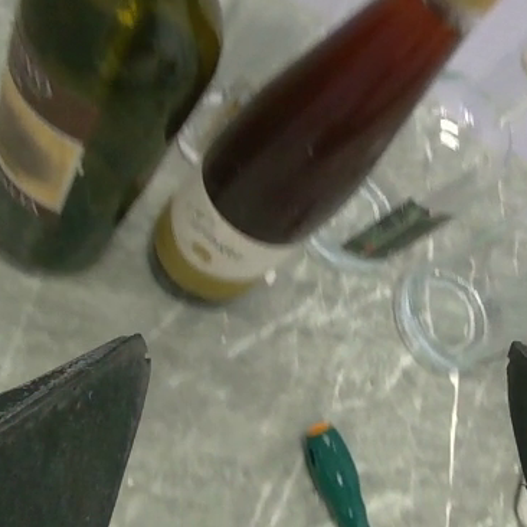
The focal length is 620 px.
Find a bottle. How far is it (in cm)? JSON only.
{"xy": [117, 39], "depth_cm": 21.1}
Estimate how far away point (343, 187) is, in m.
0.301
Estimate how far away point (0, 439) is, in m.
0.087
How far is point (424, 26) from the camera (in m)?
0.226
